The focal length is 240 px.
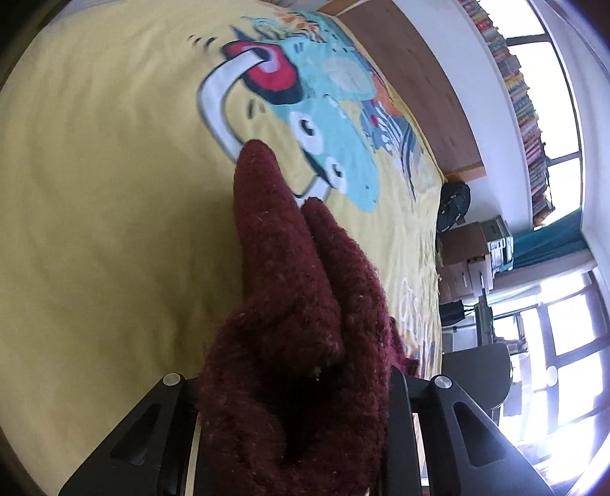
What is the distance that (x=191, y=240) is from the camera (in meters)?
0.201

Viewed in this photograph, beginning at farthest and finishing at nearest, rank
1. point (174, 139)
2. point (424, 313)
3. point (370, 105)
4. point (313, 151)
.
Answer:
point (370, 105), point (424, 313), point (313, 151), point (174, 139)

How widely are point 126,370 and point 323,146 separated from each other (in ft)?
1.593

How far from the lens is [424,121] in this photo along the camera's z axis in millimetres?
1297

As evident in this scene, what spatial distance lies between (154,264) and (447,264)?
207.1cm

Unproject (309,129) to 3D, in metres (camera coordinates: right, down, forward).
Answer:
(0.008, -0.255, 0.424)

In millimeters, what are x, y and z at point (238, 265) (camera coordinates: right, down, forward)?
(-70, 9, 235)

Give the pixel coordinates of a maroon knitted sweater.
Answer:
[297,324]

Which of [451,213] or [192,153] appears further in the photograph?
[451,213]

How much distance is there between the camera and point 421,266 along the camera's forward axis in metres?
0.808

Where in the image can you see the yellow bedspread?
(95, 228)

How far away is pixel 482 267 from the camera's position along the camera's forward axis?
5.127 feet

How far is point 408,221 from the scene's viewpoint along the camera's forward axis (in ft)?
2.615

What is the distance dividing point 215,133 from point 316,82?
456mm

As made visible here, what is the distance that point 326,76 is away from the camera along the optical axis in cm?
60.4

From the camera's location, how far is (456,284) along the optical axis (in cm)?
183.3

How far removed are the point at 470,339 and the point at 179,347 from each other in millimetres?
2284

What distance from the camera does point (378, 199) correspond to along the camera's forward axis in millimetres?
604

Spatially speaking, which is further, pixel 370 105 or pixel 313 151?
pixel 370 105
